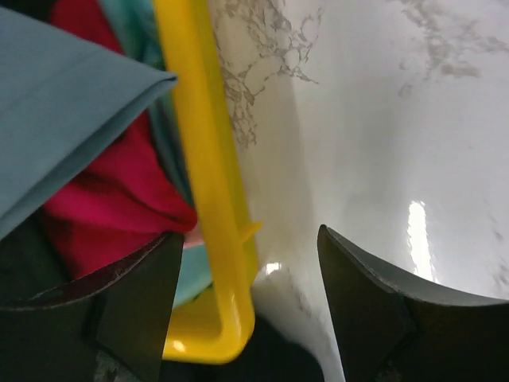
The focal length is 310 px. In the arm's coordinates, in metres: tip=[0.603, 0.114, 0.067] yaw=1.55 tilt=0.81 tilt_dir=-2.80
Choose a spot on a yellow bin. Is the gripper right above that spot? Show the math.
Yellow bin: at (211, 329)
Going straight down, the gripper lands at: (249, 235)
Gap right in the image ≈ -0.013 m
Gap up in the image ≈ -0.044 m
Image right, in the arm's axes = (cos(yaw), sin(yaw)) = (cos(1.55), sin(1.55)) = (0.021, 1.000)
Image up, in the arm's axes = (-sin(yaw), cos(yaw)) = (-1.000, 0.021)
Move = gap right × image right + gap up × image up = -0.013 × (0.021, 1.000) + (-0.044) × (-1.000, 0.021) = (0.044, -0.014) m
Goal = tip + move = (0.603, 0.114) + (0.044, -0.014) = (0.647, 0.100) m
Distance to move = √(0.044² + (-0.014)²) = 0.046 m
Lined up (within 0.02 m)? 0.046 ≥ 0.02, so no
